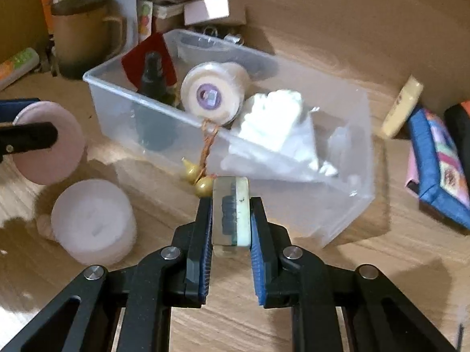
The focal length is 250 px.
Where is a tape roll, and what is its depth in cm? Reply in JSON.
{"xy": [208, 98], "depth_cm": 25.7}
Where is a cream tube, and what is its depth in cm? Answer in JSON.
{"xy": [401, 106], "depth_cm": 29.7}
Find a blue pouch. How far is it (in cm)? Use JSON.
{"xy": [437, 159], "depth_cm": 21.2}
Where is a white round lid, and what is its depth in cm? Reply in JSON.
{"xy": [93, 219], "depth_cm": 15.0}
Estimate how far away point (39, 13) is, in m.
0.315
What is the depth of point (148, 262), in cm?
7.0
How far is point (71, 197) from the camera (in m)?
0.157
